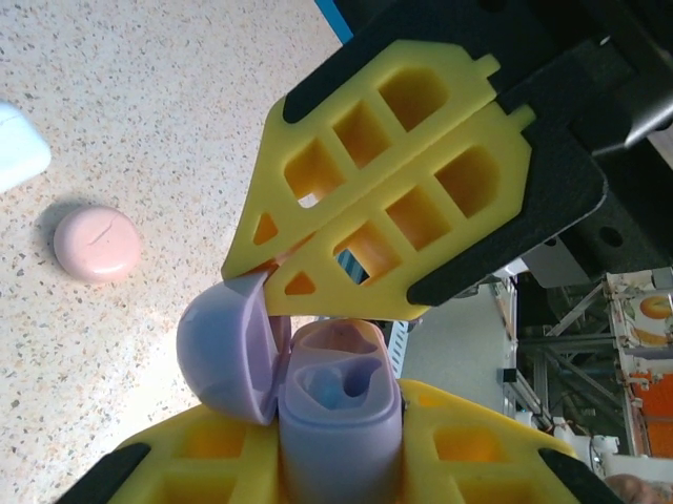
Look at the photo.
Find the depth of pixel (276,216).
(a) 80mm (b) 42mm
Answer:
(a)
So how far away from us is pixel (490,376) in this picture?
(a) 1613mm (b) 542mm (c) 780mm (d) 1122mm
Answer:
(c)
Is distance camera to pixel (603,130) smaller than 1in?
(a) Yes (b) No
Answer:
(b)
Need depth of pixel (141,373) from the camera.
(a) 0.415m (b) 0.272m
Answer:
(b)
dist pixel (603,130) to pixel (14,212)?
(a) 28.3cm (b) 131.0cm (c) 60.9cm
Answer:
(a)
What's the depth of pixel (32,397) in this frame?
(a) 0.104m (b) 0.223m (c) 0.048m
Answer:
(b)
